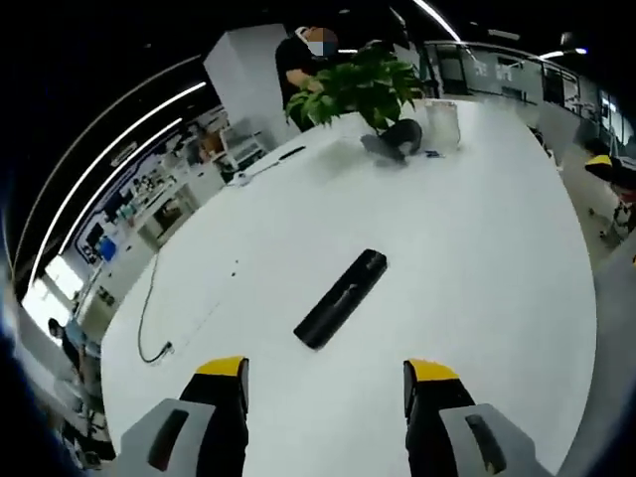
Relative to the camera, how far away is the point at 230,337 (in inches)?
10.98

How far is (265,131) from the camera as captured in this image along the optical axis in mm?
2410

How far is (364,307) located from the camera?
0.246m

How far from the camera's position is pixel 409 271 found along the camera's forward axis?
257mm

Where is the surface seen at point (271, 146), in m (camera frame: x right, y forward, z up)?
(-0.788, 2.536, 1.501)

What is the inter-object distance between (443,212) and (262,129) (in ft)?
9.511

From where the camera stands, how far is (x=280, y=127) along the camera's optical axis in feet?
7.443

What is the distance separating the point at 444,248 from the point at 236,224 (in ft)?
1.592

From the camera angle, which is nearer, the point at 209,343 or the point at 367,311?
the point at 367,311

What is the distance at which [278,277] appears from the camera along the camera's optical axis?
329 millimetres

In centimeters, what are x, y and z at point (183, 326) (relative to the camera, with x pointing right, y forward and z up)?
(-29.0, 32.8, -14.0)

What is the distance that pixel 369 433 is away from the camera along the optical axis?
0.147 metres

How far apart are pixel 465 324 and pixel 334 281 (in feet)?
0.585

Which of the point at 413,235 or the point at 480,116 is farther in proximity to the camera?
the point at 480,116

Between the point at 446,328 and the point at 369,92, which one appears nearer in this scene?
the point at 446,328

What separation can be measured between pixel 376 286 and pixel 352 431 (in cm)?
17.5

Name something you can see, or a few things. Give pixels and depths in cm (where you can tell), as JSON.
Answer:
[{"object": "black cable", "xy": [167, 348]}, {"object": "clear container", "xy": [442, 124]}, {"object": "black remote control", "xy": [341, 298], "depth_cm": 25.1}, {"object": "white table", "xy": [477, 248], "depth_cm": 23.8}, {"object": "dark headset", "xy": [395, 139], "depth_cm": 47.1}, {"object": "potted green plant", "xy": [363, 87], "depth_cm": 37.6}]

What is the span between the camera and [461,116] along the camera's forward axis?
2.004ft
